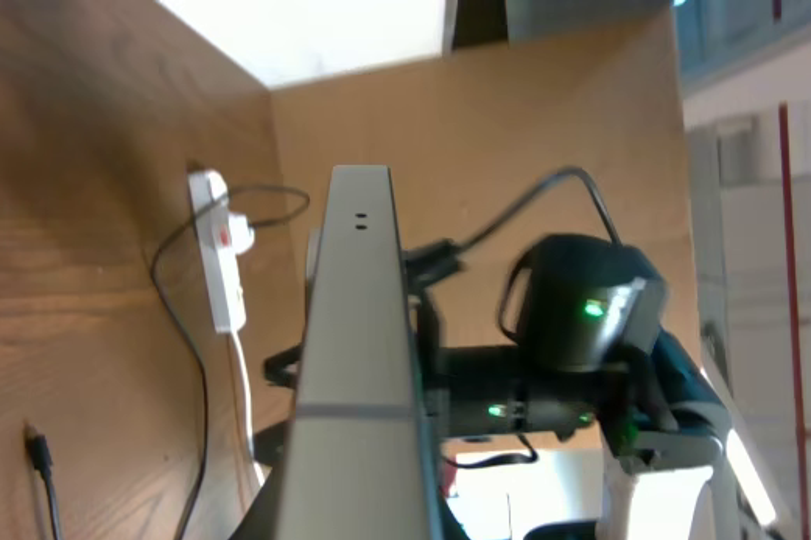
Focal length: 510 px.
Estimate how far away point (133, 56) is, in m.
0.555
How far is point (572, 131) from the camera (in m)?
0.969
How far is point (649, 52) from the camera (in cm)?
93.5
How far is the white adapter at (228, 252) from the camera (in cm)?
68.5
